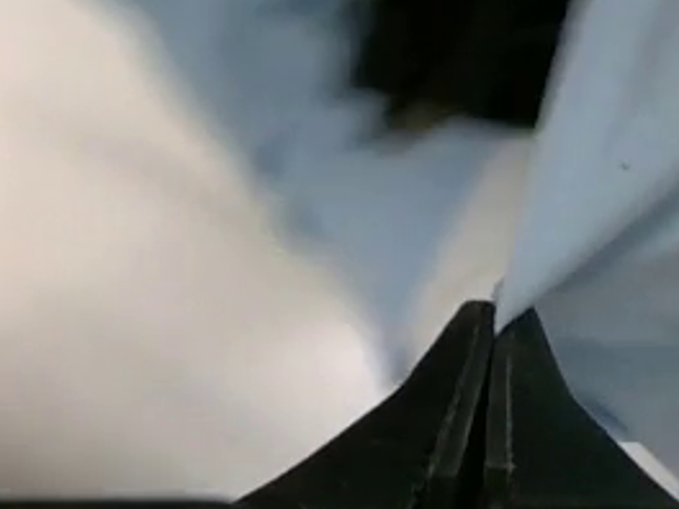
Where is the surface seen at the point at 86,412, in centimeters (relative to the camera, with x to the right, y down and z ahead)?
(-12.0, 7.6, 51.3)

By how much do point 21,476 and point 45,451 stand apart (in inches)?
0.85

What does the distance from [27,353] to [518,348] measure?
44.9 centimetres

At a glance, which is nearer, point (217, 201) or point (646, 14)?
point (646, 14)

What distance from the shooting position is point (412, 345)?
40.8 cm

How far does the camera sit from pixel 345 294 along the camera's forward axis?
1.396ft

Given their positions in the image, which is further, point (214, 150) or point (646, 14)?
point (214, 150)

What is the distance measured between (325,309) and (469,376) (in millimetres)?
328

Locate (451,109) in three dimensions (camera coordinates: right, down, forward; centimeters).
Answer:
(2.0, -2.6, 17.8)

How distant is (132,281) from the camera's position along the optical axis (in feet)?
1.60

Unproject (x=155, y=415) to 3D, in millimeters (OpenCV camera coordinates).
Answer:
(-84, 74, 491)

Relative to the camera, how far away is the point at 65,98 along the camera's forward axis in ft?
1.63

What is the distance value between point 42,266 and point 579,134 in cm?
37.8

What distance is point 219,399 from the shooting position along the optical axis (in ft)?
1.54

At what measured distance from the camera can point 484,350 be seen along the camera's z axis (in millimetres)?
116

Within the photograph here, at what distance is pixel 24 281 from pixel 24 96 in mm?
90

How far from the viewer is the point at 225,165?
45.3cm

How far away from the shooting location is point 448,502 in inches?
2.99

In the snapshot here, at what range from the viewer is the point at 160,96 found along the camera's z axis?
469 mm

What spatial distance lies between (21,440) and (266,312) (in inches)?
6.50

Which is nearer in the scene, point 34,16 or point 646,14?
point 646,14
